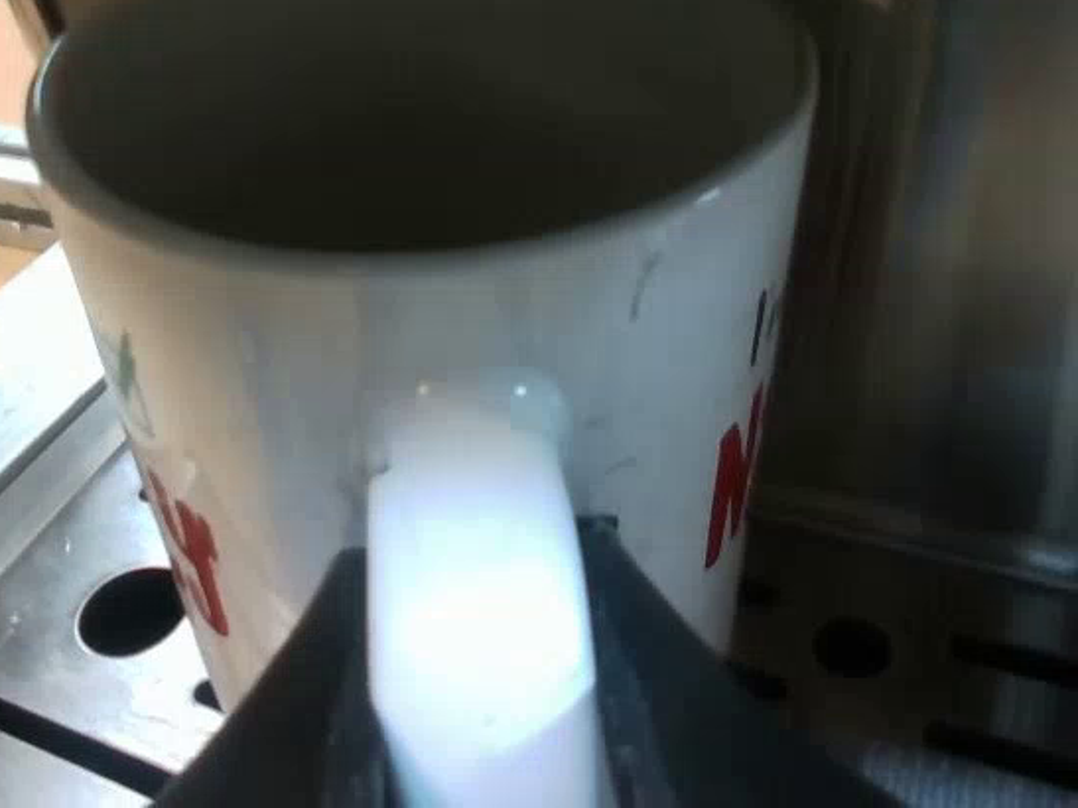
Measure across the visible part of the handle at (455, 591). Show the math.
Physical size ≈ 1.6 cm
Endpoints: (370, 594), (584, 587)
Size in pixels = √((584 - 370)² + (594 - 587)²) = 214 px
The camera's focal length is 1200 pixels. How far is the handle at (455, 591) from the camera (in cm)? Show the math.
Distance = focal length × physical size / size in pixels = 1200 × 1.6 / 214 = 9.0 cm
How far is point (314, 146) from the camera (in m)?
0.165
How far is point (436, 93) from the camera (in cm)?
16.4
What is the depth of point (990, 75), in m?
0.138
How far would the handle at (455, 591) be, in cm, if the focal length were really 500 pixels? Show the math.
Distance = focal length × physical size / size in pixels = 500 × 1.6 / 214 = 3.7 cm
